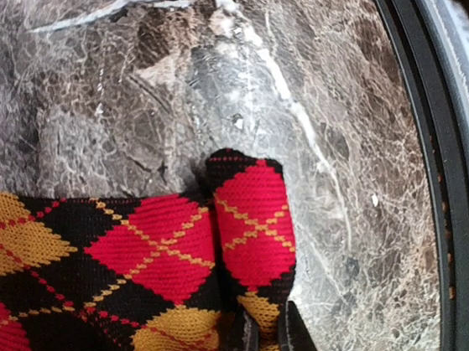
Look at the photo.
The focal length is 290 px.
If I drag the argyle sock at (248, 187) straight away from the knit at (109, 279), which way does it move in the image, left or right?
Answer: right
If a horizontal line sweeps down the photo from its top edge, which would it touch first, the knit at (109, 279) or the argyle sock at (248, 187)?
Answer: the argyle sock
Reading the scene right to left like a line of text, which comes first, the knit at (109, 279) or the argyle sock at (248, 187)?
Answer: the argyle sock
